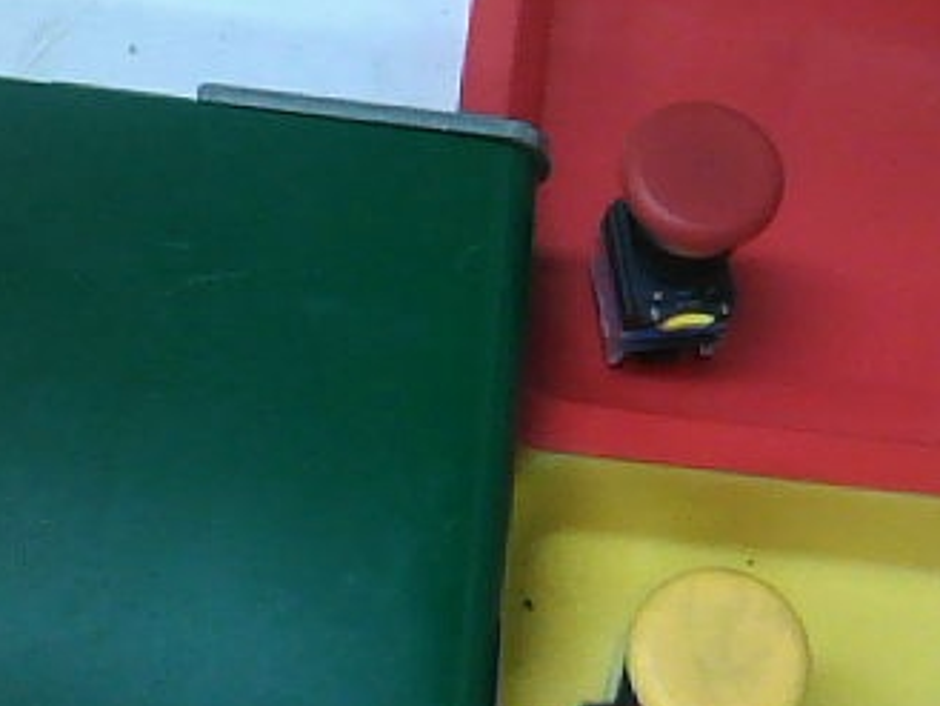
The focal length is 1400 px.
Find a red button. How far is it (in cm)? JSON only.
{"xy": [701, 172], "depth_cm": 32.1}
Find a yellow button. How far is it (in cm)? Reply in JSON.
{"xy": [721, 658], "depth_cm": 28.4}
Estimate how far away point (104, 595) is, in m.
0.280
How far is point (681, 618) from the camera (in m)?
0.286
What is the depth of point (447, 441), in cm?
29.9
